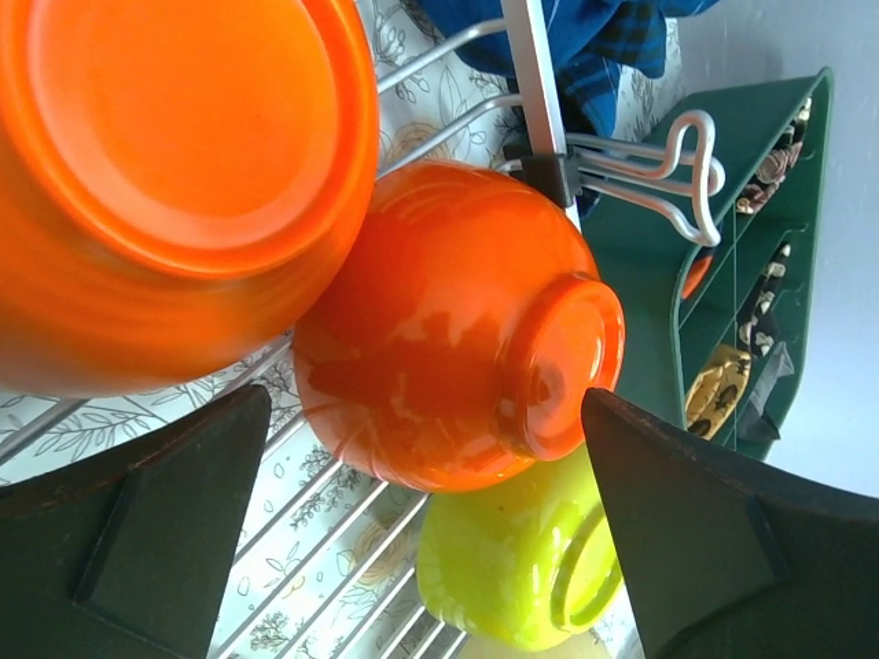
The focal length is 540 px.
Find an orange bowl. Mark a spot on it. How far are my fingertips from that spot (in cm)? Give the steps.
Where the fingertips would meet: pixel (423, 399), depth ≈ 14.9 cm
Orange bowl: pixel (462, 332), depth ≈ 13.3 cm
Forward = object depth - fingertip depth = 13.3 - 14.9 = -1.6 cm
Right of the fingertips ≈ 1.0 cm
Down from the fingertips ≈ -1.8 cm
Straight-line distance = √(forward² + right² + down²) = √((-1.6)² + 1.0² + (-1.8)²) = 2.6 cm
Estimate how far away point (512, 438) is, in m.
0.140
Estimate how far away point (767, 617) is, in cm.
6.9
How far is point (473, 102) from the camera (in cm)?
23.9
